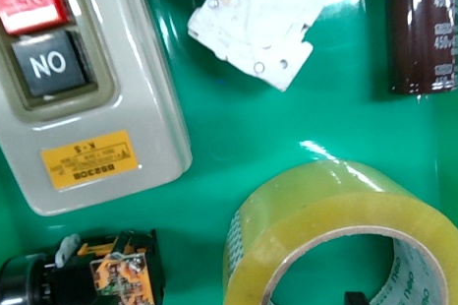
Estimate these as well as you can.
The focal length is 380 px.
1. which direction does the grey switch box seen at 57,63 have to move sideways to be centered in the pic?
Right
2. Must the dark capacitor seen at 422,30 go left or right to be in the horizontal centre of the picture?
Left
